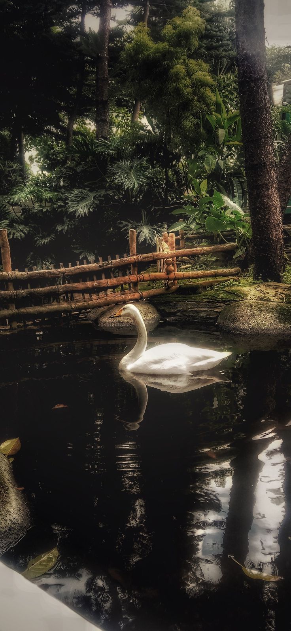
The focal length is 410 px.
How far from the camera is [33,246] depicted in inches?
257

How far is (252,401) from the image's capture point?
7.73 feet

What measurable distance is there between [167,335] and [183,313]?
0.77 metres

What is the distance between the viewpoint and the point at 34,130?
20.7 ft

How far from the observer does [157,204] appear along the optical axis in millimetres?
6355

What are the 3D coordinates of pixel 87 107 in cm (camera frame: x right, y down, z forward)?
(-87, -315, 615)

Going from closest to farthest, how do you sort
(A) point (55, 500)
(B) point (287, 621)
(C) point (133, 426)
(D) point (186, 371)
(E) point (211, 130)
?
(B) point (287, 621) < (A) point (55, 500) < (C) point (133, 426) < (D) point (186, 371) < (E) point (211, 130)

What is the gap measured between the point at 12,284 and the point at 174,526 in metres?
3.43

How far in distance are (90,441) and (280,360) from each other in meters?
1.65

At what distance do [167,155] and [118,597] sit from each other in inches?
234

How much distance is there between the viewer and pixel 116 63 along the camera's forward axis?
5836 mm

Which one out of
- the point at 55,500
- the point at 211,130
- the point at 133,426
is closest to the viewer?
the point at 55,500

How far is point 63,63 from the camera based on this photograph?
5.85 meters

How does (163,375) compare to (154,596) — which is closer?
(154,596)

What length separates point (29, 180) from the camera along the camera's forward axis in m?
6.70

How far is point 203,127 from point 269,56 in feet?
3.76

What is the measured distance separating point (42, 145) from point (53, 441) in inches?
217

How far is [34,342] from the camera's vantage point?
13.0 ft

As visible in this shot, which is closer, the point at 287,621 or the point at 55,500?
the point at 287,621

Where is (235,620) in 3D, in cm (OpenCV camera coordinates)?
(23, 78, 104)

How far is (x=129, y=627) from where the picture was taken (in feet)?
3.41

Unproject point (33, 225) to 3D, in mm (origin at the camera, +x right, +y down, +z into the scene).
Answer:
(-1785, -1426, 6465)

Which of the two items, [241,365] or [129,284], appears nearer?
[241,365]
